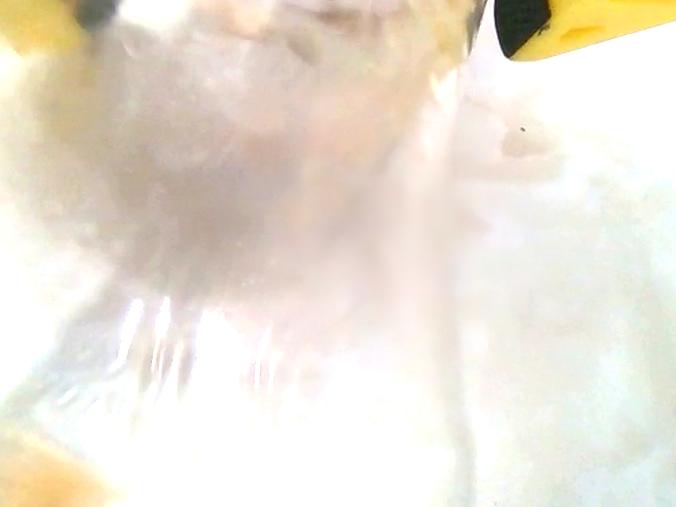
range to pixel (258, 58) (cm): 9.8
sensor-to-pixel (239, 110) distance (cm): 9.2
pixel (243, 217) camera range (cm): 8.4
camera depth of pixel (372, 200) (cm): 9.2
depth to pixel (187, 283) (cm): 7.8
